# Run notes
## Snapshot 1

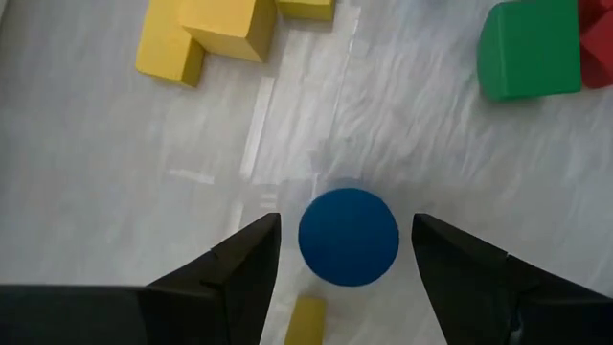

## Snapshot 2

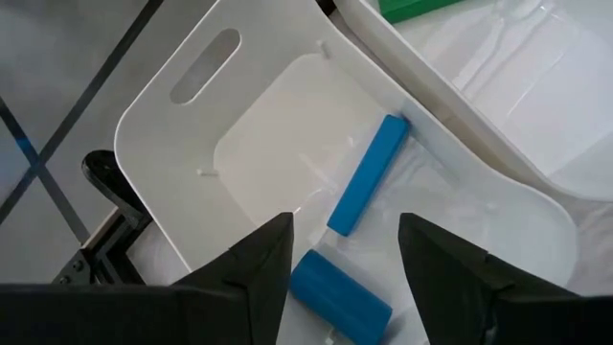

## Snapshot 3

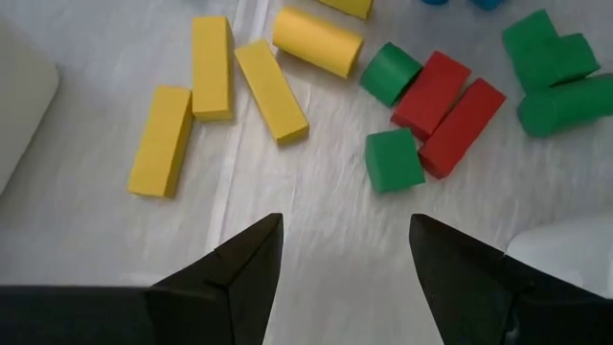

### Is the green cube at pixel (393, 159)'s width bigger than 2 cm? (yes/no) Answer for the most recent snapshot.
Yes

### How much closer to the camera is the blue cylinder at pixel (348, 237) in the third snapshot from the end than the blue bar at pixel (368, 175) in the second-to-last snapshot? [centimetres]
9.7 cm

